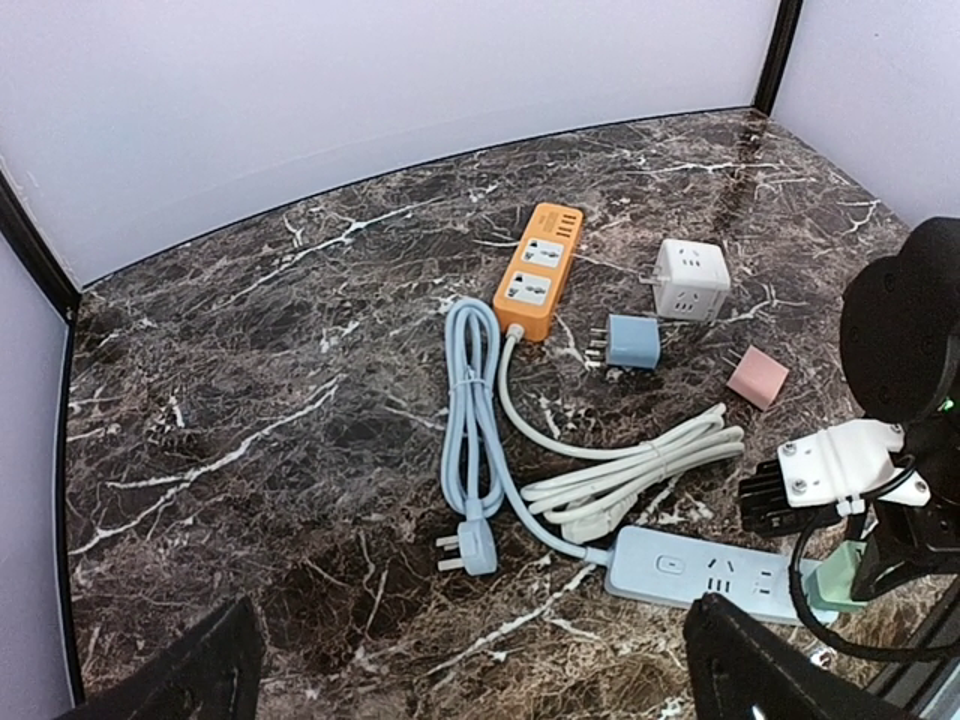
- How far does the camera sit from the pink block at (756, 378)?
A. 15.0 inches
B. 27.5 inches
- A
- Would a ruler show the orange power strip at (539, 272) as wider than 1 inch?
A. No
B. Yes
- B
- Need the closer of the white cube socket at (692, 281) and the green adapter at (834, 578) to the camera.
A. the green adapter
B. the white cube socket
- A
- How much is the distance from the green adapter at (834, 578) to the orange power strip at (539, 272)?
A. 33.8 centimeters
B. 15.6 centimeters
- A
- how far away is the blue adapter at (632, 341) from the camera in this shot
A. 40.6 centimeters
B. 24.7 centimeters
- A
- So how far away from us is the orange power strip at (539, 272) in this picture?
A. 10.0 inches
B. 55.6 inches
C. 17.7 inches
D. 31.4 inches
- C
